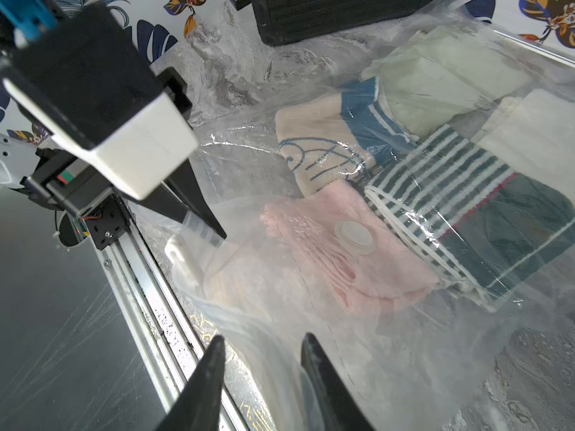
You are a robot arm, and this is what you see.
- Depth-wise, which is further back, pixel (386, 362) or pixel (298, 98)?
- pixel (298, 98)
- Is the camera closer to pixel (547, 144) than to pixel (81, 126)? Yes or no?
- no
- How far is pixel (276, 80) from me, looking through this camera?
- about 51.2 centimetres
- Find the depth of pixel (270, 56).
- about 53.6 centimetres
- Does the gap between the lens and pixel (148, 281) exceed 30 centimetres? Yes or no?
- yes
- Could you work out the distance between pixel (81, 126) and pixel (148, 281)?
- about 41.0 centimetres
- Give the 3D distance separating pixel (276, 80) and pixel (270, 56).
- about 6.8 centimetres
